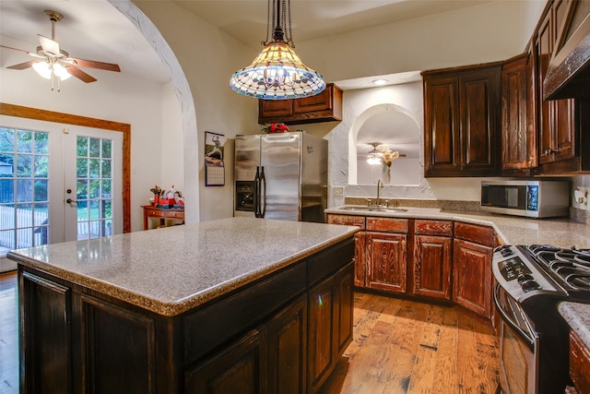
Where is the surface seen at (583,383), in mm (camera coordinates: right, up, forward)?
(677, -437, 746)

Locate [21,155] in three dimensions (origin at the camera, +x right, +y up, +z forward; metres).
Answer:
(-3.55, 0.54, 4.12)

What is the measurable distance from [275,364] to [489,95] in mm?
2941

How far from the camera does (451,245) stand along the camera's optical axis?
286 centimetres

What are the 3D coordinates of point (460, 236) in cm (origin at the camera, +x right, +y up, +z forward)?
(145, -35, 277)

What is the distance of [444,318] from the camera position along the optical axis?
2744mm

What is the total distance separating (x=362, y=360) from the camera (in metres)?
2.11

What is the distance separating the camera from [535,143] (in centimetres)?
225

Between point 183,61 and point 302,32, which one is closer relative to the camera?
point 183,61

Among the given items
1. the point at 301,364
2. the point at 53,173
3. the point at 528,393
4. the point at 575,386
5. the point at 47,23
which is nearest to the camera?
the point at 575,386

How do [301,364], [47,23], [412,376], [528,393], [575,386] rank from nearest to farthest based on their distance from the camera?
1. [575,386]
2. [528,393]
3. [301,364]
4. [412,376]
5. [47,23]

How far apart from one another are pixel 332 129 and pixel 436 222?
1.74 metres

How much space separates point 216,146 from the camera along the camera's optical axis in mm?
3551

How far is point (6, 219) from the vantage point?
406 cm

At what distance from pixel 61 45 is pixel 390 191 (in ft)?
15.0

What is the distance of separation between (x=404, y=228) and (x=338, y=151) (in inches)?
53.6

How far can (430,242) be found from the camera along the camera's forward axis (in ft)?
9.63

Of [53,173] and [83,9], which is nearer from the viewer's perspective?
[83,9]

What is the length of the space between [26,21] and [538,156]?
16.7ft

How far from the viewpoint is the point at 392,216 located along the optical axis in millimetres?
3068

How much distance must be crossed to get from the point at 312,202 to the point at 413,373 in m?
2.06

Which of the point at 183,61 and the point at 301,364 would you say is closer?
the point at 301,364

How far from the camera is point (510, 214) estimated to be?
2.71 meters
